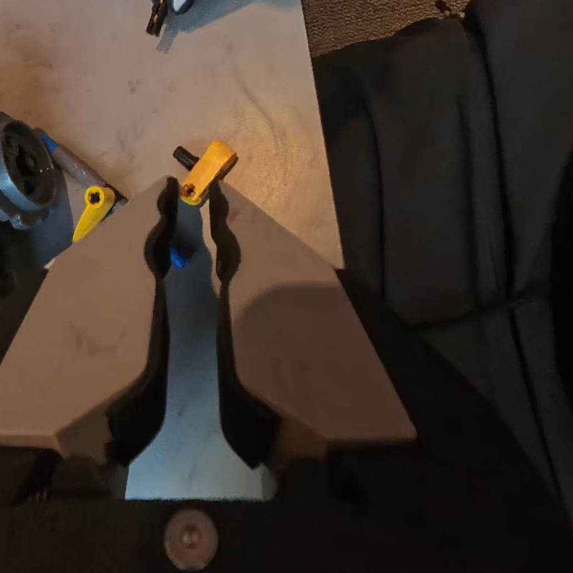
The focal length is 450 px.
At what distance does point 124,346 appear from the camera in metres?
0.07

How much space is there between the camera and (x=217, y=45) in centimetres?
14.7

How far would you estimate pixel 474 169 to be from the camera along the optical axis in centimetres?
24.8

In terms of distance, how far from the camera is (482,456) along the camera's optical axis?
0.07 m

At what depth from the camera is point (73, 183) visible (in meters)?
0.15

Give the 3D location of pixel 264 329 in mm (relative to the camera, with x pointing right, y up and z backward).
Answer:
(-5, -7, -83)

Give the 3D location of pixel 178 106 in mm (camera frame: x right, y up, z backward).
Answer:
(-39, 65, -149)

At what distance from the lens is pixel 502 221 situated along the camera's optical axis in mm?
248

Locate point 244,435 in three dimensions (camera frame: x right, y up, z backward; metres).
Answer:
(-0.008, -0.024, -0.078)

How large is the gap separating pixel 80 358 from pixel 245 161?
9.7 cm

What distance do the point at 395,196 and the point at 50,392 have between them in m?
0.23

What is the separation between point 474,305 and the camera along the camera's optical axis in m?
0.26

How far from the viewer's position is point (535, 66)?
0.24 metres

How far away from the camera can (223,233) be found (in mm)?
105
